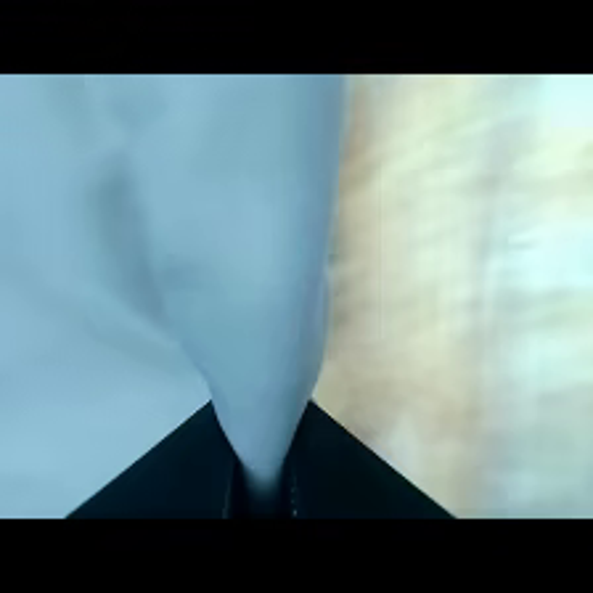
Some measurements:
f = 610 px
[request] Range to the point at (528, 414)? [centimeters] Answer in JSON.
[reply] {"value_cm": 17.6}
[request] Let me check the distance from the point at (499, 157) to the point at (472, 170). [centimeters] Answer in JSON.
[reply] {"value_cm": 0.9}
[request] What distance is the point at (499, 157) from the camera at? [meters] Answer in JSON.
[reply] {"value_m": 0.162}
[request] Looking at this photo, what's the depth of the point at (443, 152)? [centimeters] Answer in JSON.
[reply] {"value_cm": 17.5}
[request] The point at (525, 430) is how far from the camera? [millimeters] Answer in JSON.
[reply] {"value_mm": 177}
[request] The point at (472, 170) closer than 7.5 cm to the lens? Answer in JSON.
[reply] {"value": false}
